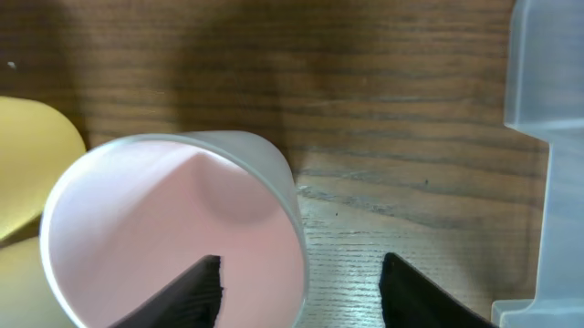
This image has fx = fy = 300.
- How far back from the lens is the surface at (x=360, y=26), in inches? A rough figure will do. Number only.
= 6
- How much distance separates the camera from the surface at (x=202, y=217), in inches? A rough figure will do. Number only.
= 6
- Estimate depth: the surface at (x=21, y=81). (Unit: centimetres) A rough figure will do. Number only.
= 16
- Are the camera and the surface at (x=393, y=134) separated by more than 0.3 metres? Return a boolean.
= False
